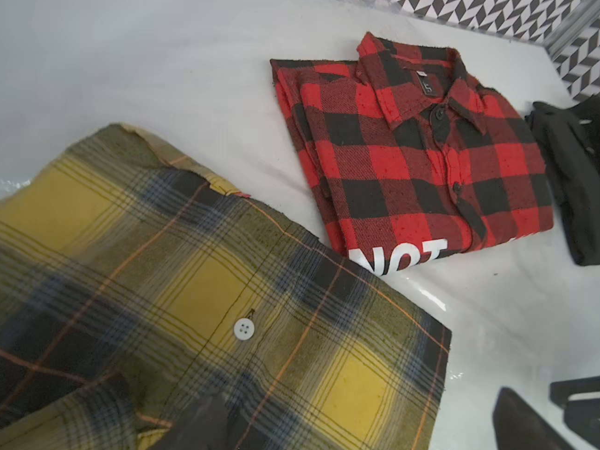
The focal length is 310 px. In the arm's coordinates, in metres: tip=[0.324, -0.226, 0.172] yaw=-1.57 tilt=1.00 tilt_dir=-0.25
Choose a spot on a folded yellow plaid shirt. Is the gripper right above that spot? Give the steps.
Folded yellow plaid shirt: at (161, 286)
Spot straight below the gripper: (261, 382)
Offset right in the picture ≈ -0.065 m
Offset up in the picture ≈ 0.045 m
Picture right, in the arm's axes = (cos(yaw), sin(yaw)) = (cos(-1.57), sin(-1.57)) = (0.001, -1.000)
Picture up, in the arm's axes = (-sin(yaw), cos(yaw)) = (1.000, 0.001)
Move = offset right * picture right + offset up * picture up = -0.065 * (0.001, -1.000) + 0.045 * (1.000, 0.001) = (0.045, 0.065) m
Goal = tip + move = (0.324, -0.226) + (0.045, 0.065) = (0.369, -0.161) m
Distance to move = sqrt(0.045^2 + 0.065^2) = 0.079 m
Lined up (within 0.02 m)? 0.079 >= 0.02, so no
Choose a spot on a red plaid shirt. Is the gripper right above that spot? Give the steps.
Red plaid shirt: at (417, 161)
Spot straight below the gripper: (261, 382)
Offset right in the picture ≈ 0.137 m
Offset up in the picture ≈ 0.185 m
Picture right, in the arm's axes = (cos(yaw), sin(yaw)) = (cos(-1.57), sin(-1.57)) = (0.001, -1.000)
Picture up, in the arm's axes = (-sin(yaw), cos(yaw)) = (1.000, 0.001)
Move = offset right * picture right + offset up * picture up = 0.137 * (0.001, -1.000) + 0.185 * (1.000, 0.001) = (0.185, -0.137) m
Goal = tip + move = (0.324, -0.226) + (0.185, -0.137) = (0.509, -0.363) m
Distance to move = sqrt(0.185^2 + (-0.137)^2) = 0.230 m
Lined up (within 0.02 m)? 0.230 >= 0.02, so no
